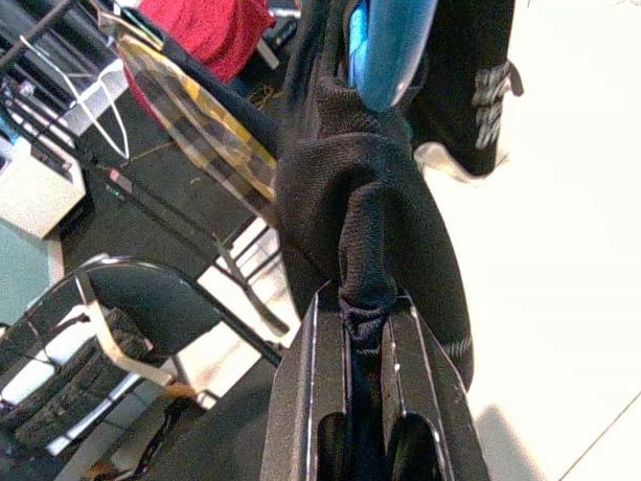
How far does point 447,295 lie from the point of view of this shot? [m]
approx. 0.110 m

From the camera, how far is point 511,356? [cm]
approx. 87.7 cm

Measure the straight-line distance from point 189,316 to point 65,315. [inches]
approx. 6.2 in

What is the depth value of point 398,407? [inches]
approx. 2.6 in

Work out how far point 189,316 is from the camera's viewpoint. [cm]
approx. 59.9 cm

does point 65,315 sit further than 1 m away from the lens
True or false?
false

